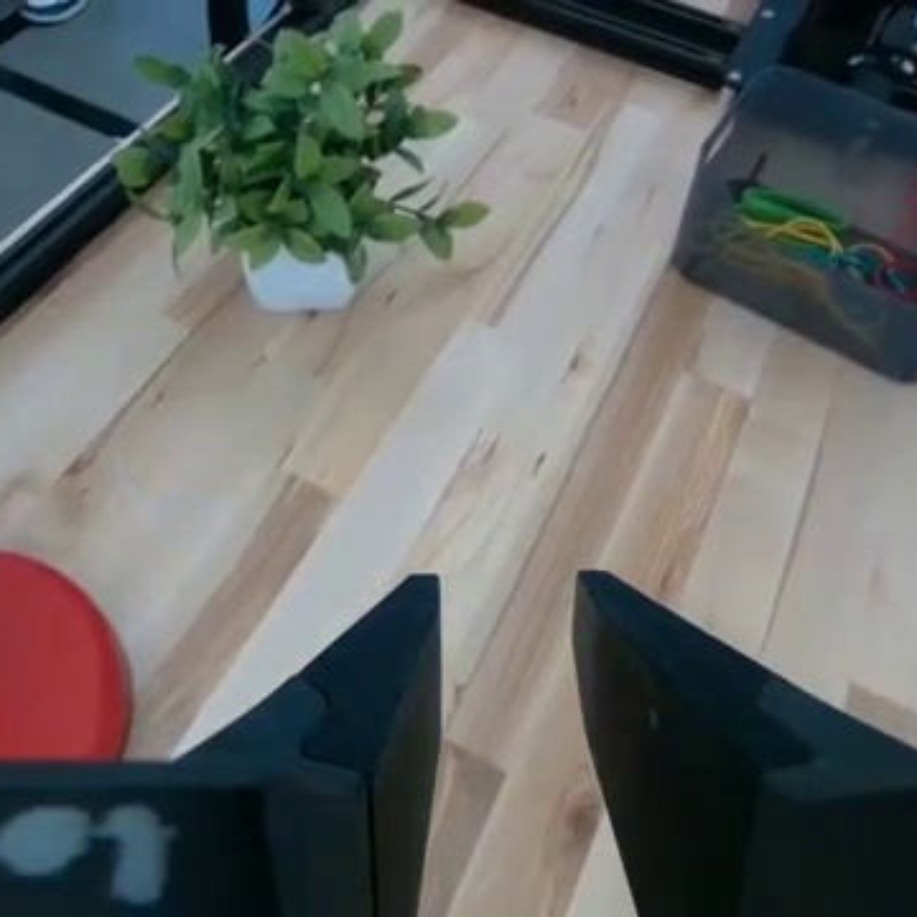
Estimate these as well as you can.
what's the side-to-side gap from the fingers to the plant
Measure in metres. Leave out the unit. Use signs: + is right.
-0.09
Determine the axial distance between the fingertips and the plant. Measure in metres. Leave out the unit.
0.31
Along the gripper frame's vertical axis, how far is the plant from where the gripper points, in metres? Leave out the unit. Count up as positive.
+0.06
